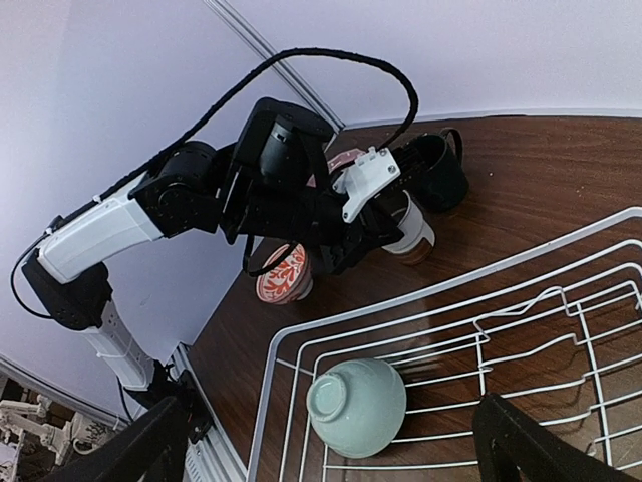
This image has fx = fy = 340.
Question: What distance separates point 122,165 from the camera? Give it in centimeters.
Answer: Approximately 65.4 cm.

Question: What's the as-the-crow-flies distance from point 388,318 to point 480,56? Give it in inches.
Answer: Approximately 17.4 in.

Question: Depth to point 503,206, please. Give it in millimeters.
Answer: Approximately 413 mm.

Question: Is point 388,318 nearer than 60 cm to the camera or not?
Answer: Yes.

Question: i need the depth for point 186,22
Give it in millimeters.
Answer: Approximately 656 mm.

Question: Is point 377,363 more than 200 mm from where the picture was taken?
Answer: Yes.

